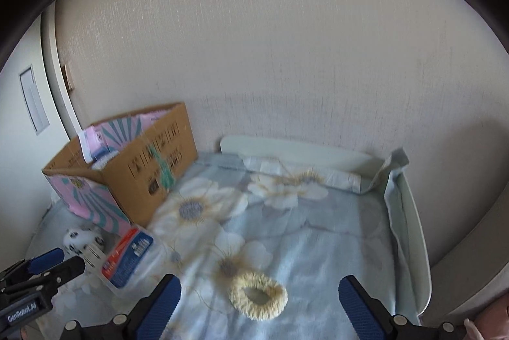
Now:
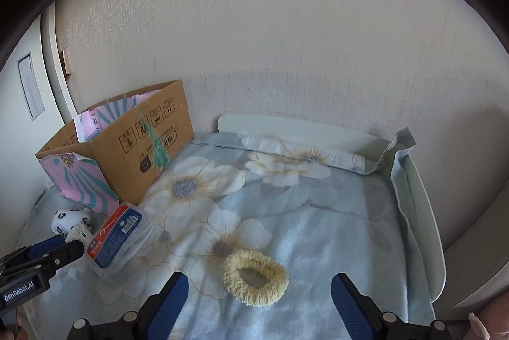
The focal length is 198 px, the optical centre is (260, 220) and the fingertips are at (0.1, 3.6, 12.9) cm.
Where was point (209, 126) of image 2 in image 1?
[212, 147]
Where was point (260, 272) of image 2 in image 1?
[262, 291]
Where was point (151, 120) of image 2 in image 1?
[157, 145]
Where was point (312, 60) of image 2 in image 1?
[310, 83]
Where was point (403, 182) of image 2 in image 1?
[397, 200]
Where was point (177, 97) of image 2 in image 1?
[181, 119]
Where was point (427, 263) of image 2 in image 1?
[415, 279]
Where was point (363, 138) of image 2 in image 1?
[359, 158]
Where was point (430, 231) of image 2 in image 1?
[419, 248]
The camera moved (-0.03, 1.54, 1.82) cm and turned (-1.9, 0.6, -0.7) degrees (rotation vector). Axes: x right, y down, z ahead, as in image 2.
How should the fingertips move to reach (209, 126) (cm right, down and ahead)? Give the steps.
Same point in image 1: (212, 147)
Lens distortion: too large to triangulate
Depth ~ 27.8 cm
Right of the camera ~ -8.0 cm
Down from the camera ~ -14.6 cm
From the fingertips = (right, down, depth) - fingertips = (-8.0, -14.6, 27.8) - (0.1, 3.6, 12.9) = (-8.1, -18.2, 14.9) cm
If I closed now, would that point be between the fingertips? no
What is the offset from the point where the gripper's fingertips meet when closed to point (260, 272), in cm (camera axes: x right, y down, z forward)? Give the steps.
Same point in image 1: (262, 291)
Lens distortion: too large to triangulate
Depth ~ 14.4 cm
Right of the camera = (x - centre x) * depth / focal length = (260 - 260) * 14.4 / 198 = 0.0 cm
Down from the camera = (y - centre y) * depth / focal length = (272 - 220) * 14.4 / 198 = 3.8 cm
From the fingertips = (right, down, depth) - fingertips = (0.0, 3.8, 14.4) - (0.1, 3.6, 12.9) = (-0.1, 0.2, 1.5) cm
If I closed now, would that point be between the fingertips? maybe
